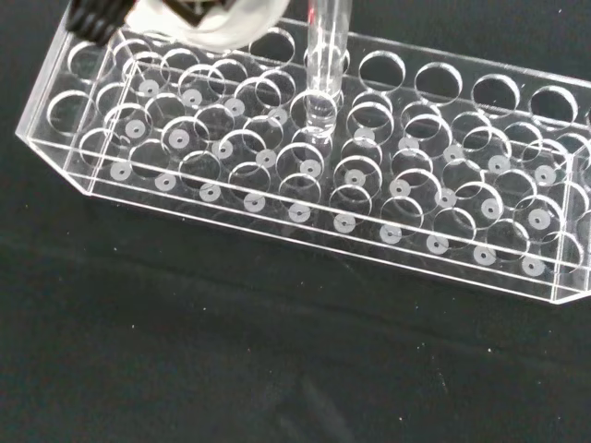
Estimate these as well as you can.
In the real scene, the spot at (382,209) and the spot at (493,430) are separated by 117 mm, point to point.
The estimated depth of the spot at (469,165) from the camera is 297 mm.
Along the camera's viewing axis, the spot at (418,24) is 326 mm out.
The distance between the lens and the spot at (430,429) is 265 mm.
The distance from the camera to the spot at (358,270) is 286 mm.
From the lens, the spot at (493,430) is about 266 mm away.
